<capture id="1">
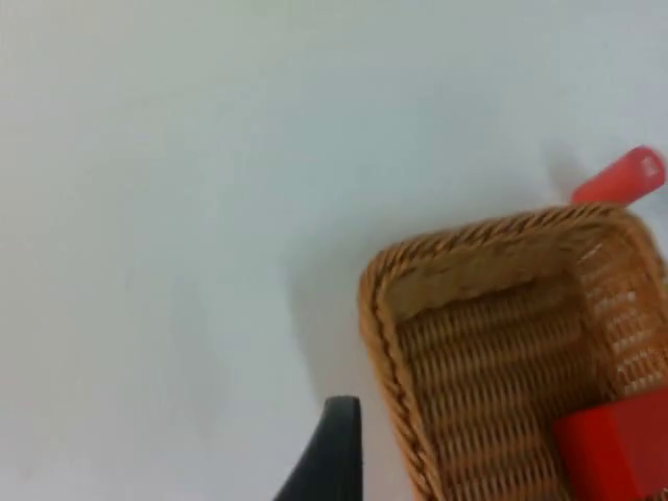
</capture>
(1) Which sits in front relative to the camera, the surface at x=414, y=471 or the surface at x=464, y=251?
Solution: The surface at x=414, y=471
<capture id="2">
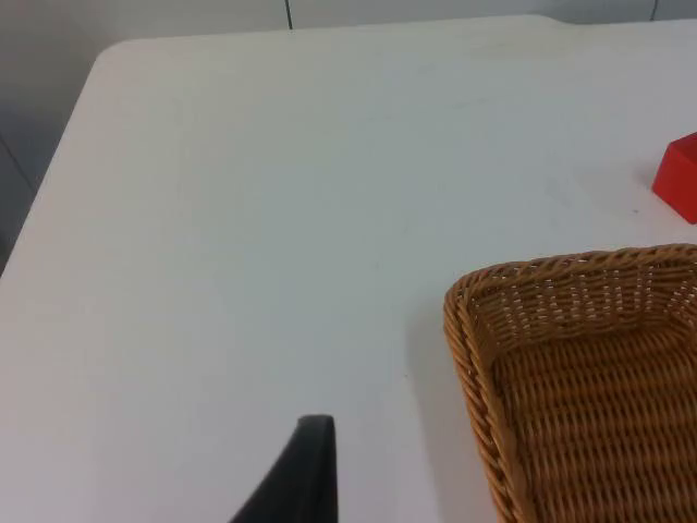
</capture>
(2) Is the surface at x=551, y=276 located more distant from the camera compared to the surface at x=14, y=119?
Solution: No
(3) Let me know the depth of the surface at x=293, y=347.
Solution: 19 in
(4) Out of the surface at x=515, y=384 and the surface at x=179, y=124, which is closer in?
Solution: The surface at x=515, y=384
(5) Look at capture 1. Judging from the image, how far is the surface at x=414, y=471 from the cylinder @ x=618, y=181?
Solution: 9 in
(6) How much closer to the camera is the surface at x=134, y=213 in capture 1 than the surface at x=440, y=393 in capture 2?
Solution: 3 in
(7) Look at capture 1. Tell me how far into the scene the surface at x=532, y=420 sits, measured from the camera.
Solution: 15 in
